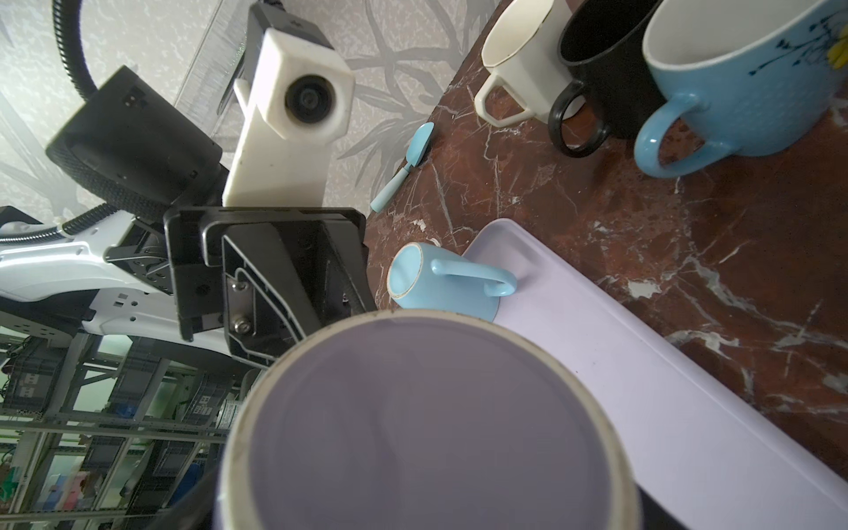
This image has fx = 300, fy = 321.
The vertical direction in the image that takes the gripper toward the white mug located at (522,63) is up.
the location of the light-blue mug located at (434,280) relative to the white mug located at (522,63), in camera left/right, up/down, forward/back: 8.6 cm left, 19.7 cm down and 0.3 cm back
